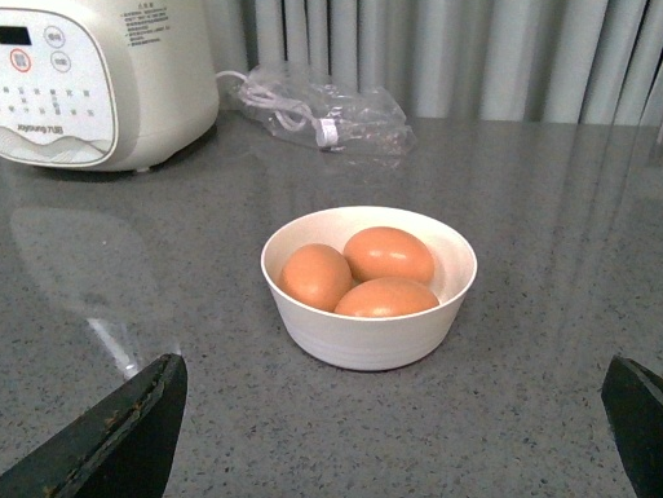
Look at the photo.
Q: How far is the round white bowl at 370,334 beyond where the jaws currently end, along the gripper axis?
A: 11.7 centimeters
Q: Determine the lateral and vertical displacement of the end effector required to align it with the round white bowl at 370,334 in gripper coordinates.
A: right 0.4 centimeters / down 8.5 centimeters
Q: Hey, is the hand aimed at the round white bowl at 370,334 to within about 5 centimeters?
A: no
